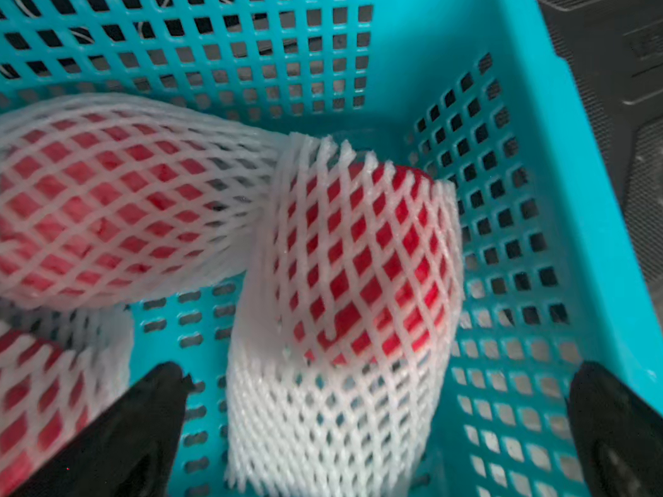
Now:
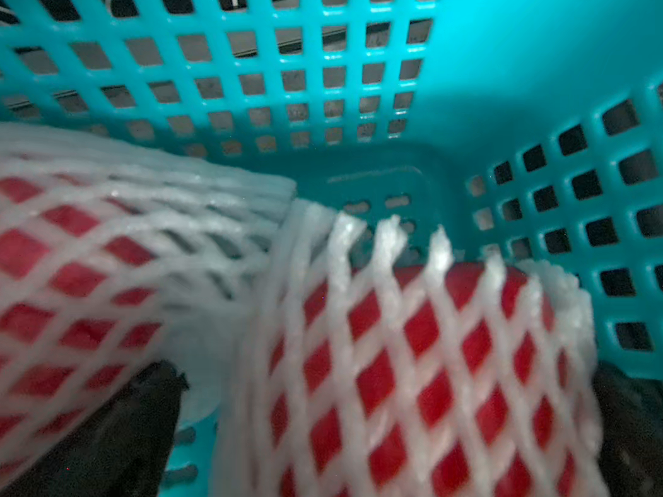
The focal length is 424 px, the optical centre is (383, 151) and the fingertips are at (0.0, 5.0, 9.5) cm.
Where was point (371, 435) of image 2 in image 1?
[330, 241]
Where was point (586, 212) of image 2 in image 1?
[456, 137]
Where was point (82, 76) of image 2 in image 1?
[177, 66]
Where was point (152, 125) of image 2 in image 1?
[209, 97]
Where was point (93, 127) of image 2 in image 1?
[176, 100]
